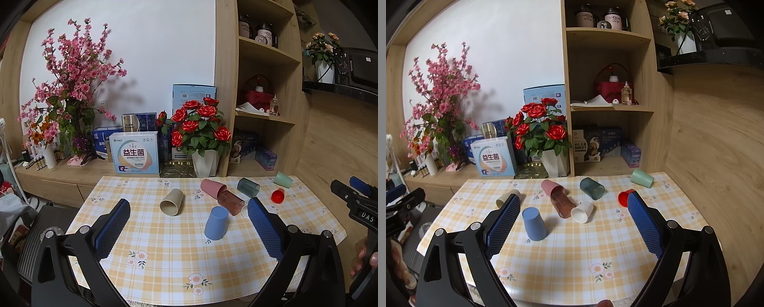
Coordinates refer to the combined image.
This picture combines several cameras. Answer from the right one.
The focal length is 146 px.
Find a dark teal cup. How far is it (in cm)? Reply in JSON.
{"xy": [592, 188], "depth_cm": 57.7}
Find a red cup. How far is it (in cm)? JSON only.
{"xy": [623, 198], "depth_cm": 54.7}
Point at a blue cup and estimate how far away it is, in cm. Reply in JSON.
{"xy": [534, 223], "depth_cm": 38.5}
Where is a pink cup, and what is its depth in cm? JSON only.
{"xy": [551, 186], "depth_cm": 58.0}
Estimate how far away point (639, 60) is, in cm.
62.5
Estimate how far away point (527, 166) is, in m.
0.951
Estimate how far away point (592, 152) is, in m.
0.923
